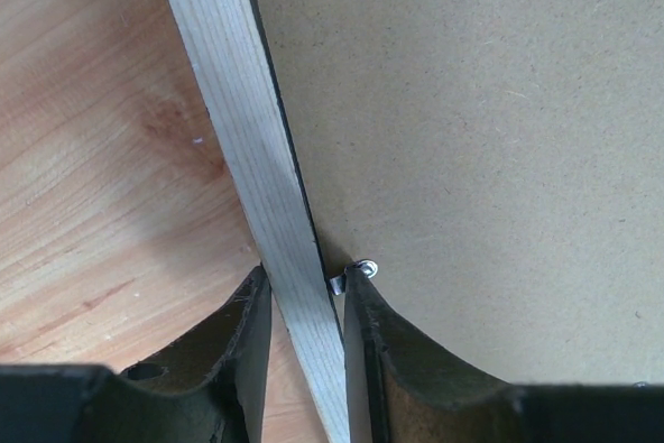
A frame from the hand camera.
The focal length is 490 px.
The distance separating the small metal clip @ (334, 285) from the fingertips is 10 mm.
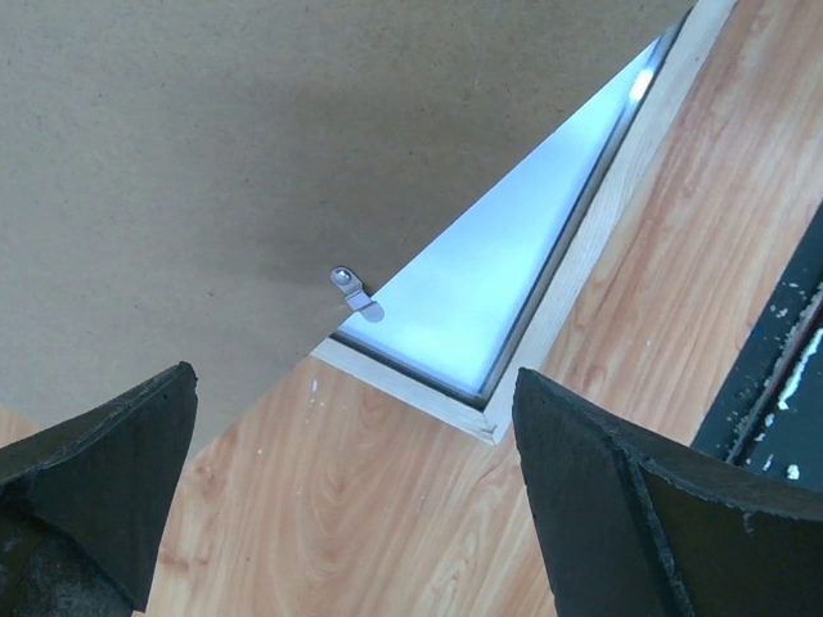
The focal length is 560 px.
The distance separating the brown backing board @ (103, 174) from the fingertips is 97 mm.
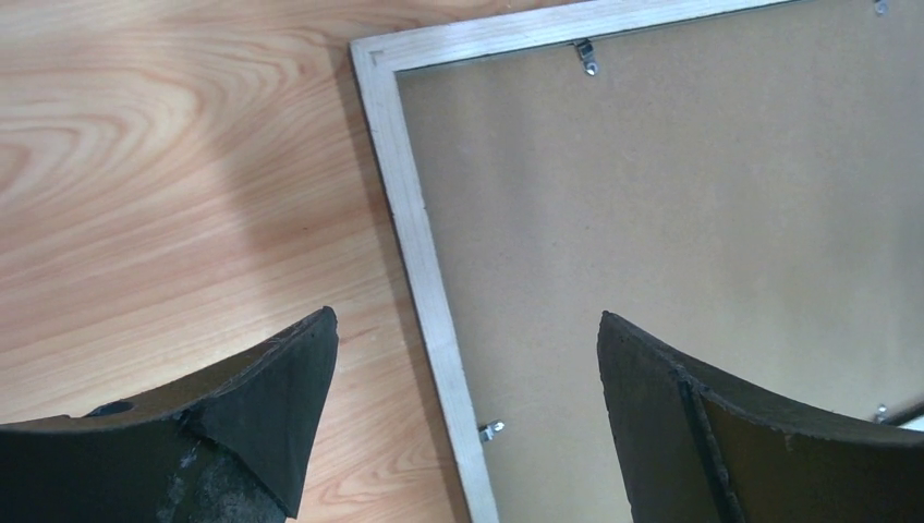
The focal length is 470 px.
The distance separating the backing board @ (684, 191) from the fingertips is 189 mm.
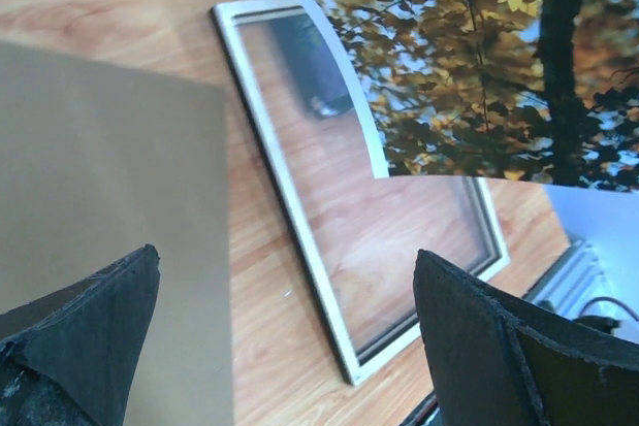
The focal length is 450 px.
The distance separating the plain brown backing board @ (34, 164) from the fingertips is 335 mm.
